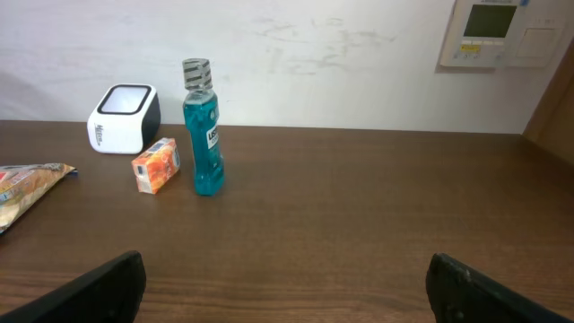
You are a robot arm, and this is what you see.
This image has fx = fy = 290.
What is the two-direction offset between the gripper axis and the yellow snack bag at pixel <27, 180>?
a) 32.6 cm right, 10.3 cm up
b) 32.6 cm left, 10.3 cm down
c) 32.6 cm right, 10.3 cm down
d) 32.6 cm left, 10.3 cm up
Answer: b)
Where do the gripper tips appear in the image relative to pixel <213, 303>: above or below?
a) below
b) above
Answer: b)
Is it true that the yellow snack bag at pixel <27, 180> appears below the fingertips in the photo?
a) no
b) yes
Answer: a)
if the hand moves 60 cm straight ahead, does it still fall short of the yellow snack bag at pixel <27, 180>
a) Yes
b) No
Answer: b)
